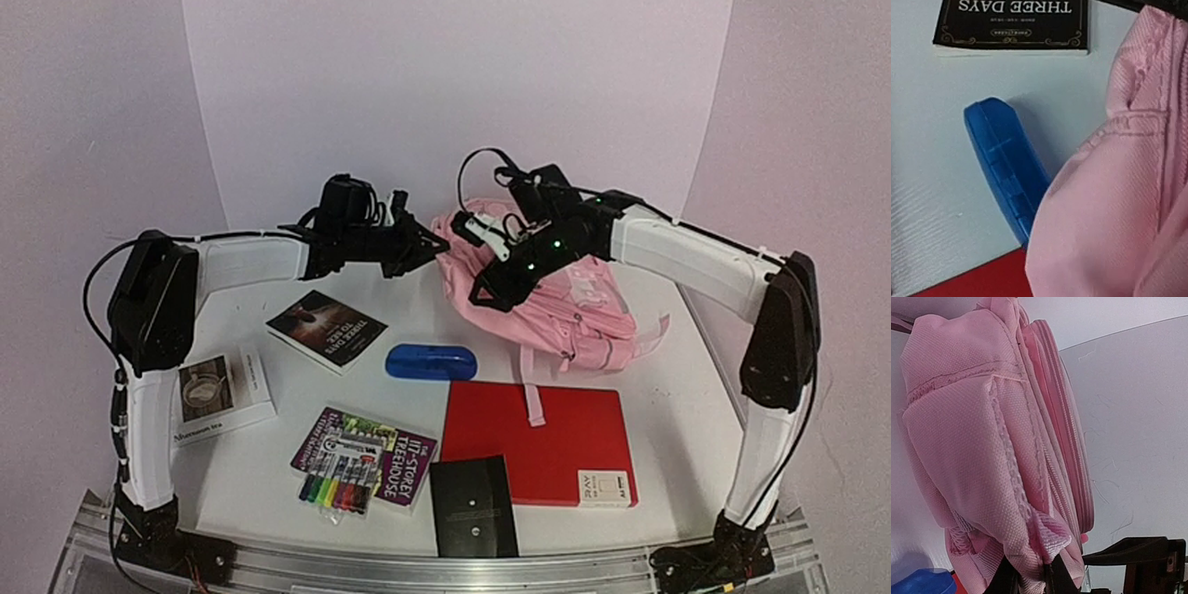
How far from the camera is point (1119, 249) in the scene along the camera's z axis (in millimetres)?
105

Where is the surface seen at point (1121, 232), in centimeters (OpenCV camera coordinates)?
(2.3, 2.5, 10.4)

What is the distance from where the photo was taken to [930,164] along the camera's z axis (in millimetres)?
322

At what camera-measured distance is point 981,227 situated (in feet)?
0.997

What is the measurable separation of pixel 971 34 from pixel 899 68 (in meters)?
0.081

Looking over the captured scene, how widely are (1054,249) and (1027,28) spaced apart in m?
0.268

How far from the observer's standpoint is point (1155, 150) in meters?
0.099

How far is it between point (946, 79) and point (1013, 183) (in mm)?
142

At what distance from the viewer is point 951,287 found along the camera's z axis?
11.28 inches

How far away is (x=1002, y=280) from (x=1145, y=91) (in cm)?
23.1

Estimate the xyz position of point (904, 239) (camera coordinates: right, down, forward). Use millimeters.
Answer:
(-120, 77, 306)

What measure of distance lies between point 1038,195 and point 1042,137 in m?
0.079

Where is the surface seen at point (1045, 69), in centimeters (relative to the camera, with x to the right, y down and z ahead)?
(0.4, -7.2, 33.8)

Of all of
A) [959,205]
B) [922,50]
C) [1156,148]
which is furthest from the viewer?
[922,50]

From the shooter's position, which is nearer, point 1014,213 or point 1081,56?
point 1014,213

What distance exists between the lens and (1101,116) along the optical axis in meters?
0.322

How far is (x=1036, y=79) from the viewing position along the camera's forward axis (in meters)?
0.336

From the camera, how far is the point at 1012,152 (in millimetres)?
264

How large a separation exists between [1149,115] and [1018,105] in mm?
237

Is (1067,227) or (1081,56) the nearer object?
(1067,227)

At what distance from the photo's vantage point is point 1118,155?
0.105 meters

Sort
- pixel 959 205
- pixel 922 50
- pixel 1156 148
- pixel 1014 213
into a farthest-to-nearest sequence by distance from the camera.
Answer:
pixel 922 50
pixel 959 205
pixel 1014 213
pixel 1156 148
